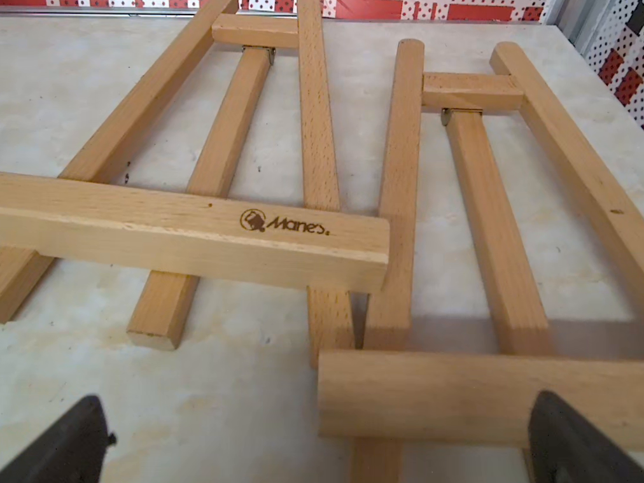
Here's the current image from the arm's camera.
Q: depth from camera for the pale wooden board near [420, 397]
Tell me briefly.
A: It's 13.7cm away.
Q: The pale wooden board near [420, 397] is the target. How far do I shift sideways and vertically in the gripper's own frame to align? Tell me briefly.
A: Move the gripper 3.5cm to the right and 3.2cm down.
